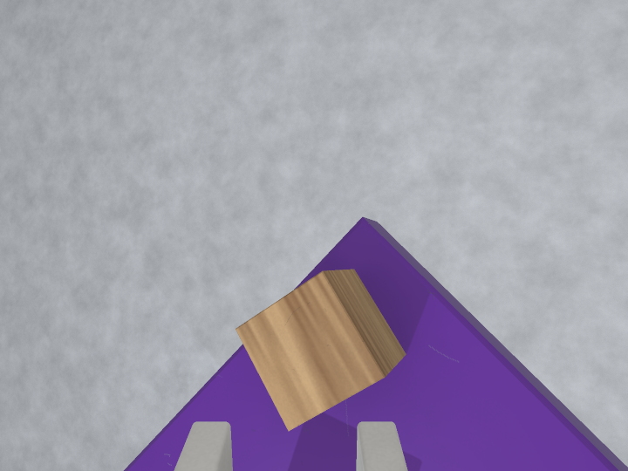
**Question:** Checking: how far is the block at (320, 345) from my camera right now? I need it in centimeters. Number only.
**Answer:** 15.0

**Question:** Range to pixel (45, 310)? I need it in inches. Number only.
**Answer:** 46.8

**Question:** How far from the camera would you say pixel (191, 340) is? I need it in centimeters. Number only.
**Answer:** 102.8

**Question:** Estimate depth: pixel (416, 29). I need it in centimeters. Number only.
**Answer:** 88.5

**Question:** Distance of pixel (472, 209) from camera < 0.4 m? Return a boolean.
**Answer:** false

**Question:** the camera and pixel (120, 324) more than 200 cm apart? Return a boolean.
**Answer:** false

